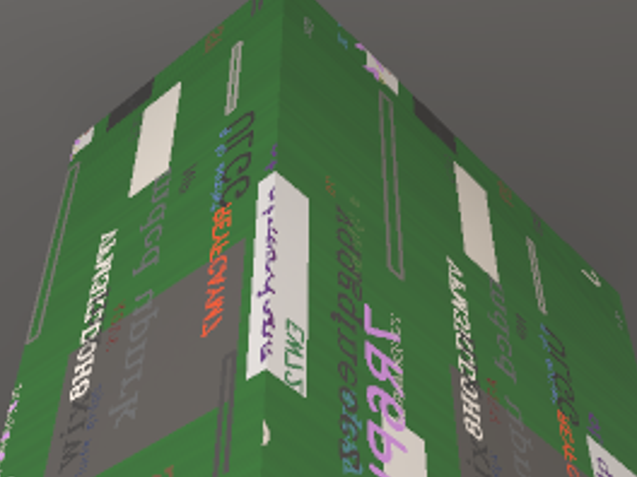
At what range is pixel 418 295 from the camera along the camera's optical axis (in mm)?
103

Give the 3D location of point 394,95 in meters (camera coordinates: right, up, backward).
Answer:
(0.008, 0.015, -0.122)

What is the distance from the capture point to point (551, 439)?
110mm

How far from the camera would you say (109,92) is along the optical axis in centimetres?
12.7

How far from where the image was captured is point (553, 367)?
4.68 inches

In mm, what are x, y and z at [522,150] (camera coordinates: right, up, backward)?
(23, 10, -133)

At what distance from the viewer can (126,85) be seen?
0.416 feet

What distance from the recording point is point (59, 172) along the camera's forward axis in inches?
5.32

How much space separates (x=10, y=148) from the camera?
0.13 meters

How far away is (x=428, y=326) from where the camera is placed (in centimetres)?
10.1
